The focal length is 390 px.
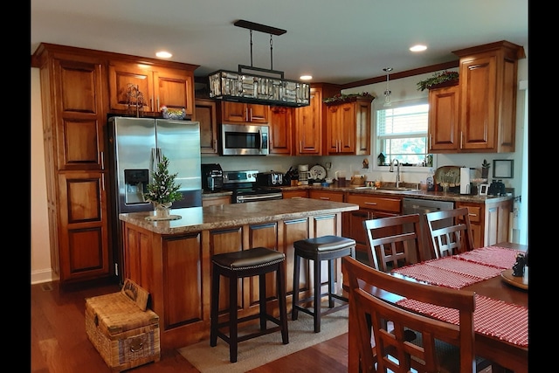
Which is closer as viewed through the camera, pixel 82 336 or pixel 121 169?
pixel 82 336

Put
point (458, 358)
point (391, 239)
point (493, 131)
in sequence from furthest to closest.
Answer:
point (493, 131), point (391, 239), point (458, 358)

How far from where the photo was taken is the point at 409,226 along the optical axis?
14.7 feet

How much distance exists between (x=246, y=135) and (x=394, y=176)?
215 centimetres

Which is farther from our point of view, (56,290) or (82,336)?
(56,290)

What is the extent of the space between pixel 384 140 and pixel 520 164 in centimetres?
188

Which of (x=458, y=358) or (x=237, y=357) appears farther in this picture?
(x=237, y=357)

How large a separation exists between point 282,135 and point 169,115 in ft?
6.71

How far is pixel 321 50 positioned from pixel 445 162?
2.08m

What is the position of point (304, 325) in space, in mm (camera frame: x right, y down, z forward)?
(197, 1099, 3086)

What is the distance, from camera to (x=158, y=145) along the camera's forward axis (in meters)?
4.17

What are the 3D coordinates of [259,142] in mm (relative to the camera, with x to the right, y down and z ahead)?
(-283, -629, 5617)

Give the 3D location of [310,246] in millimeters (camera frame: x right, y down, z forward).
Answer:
(234, 456, 2947)

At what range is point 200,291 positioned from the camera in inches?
112

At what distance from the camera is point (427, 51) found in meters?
4.19

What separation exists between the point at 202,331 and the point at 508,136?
3.54 metres

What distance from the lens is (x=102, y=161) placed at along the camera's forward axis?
13.4ft

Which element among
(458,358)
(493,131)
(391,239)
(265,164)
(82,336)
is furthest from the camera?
(265,164)

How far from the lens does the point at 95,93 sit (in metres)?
4.05

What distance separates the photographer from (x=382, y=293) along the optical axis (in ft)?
5.50

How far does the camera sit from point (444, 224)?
13.3 feet

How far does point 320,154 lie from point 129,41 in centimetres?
321

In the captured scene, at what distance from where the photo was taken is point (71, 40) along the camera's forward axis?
144 inches
